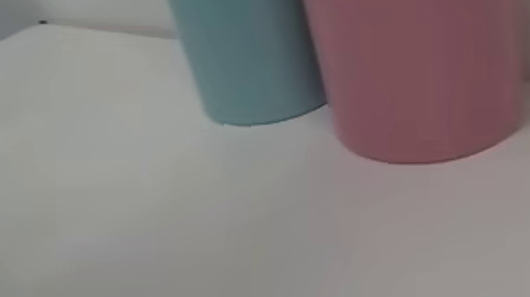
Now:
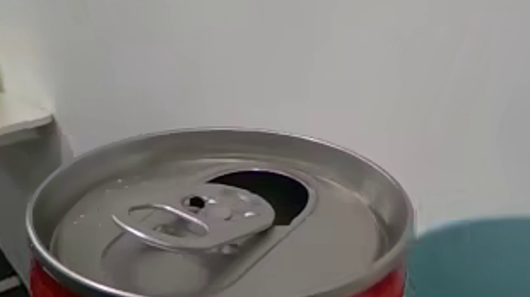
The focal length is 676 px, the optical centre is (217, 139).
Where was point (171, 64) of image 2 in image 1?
out of view
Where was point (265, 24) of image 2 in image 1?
out of view
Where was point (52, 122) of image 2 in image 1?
out of view
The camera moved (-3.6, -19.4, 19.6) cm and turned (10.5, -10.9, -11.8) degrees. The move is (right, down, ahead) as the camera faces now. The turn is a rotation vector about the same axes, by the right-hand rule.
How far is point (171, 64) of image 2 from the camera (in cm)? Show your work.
Match in image 1: out of view, so can't triangulate
Depth ≈ 98.7 cm
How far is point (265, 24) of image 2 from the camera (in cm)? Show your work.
Match in image 1: out of view, so can't triangulate
Depth ≈ 74.3 cm
